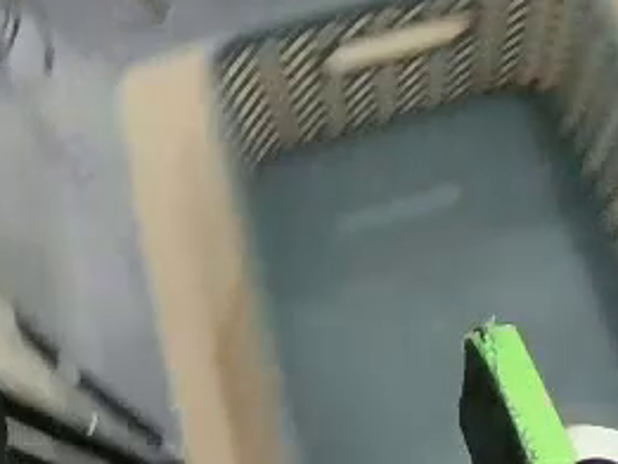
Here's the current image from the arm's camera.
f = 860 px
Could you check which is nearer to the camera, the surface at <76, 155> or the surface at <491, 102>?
the surface at <491, 102>
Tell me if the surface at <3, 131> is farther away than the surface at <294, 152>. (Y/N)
Y
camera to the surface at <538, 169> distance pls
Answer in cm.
53.3 cm
